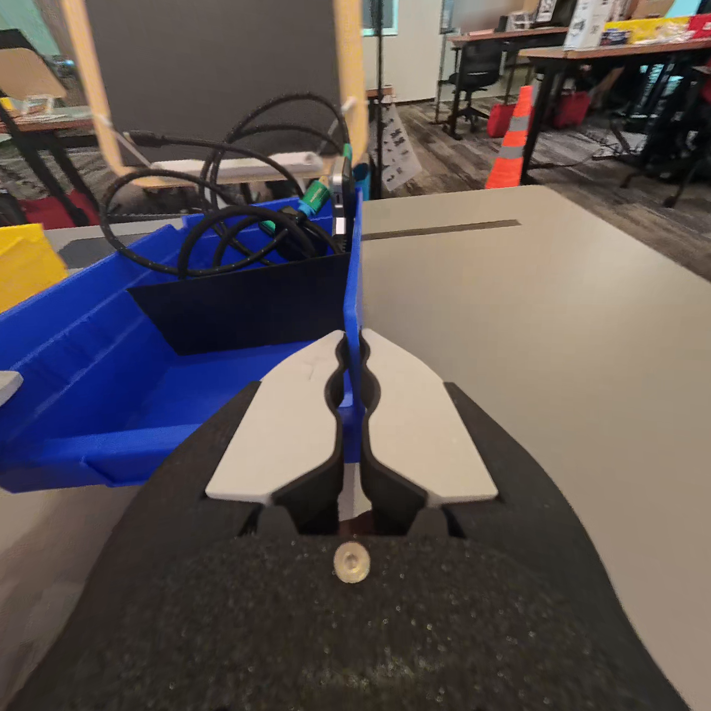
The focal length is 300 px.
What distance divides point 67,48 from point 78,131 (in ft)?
11.913

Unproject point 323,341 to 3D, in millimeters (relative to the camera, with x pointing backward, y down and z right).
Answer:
(-114, -5, -12)

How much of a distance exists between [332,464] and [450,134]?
15.436 feet

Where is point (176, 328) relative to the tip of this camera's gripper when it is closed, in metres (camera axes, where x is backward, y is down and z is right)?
(-0.126, -0.015, -0.161)

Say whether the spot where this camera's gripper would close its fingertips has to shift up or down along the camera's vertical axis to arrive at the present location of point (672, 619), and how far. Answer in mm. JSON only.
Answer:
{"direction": "down", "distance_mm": 155}

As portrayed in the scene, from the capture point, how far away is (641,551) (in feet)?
0.611

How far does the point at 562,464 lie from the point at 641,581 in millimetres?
72

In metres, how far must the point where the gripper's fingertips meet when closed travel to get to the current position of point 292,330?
0.140

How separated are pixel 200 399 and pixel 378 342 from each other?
187mm

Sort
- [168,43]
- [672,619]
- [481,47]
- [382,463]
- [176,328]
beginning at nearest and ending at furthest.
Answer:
[382,463] < [672,619] < [176,328] < [168,43] < [481,47]

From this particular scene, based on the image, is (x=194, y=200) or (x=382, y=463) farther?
(x=194, y=200)

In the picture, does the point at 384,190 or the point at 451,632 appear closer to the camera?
the point at 451,632

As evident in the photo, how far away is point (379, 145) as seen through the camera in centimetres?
170.3

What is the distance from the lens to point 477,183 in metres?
2.535

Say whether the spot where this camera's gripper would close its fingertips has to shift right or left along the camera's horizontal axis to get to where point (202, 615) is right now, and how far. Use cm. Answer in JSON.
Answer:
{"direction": "left", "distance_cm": 2.2}

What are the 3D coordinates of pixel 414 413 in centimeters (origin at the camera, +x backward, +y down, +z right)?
(-8.3, 1.6, 1.7)

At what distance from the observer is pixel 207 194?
42.7cm

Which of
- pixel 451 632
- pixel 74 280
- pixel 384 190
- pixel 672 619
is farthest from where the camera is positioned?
pixel 384 190

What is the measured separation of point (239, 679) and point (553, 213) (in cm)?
67.9

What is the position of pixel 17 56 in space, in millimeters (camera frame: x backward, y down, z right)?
(-1691, -1696, -1914)

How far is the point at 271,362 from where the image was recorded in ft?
0.858

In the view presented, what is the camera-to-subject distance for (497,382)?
0.283 meters

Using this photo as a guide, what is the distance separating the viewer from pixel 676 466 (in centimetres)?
22.0

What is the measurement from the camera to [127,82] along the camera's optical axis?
35.8 cm

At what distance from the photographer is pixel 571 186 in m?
2.365

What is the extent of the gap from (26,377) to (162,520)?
200 mm

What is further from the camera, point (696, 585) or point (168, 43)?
point (168, 43)
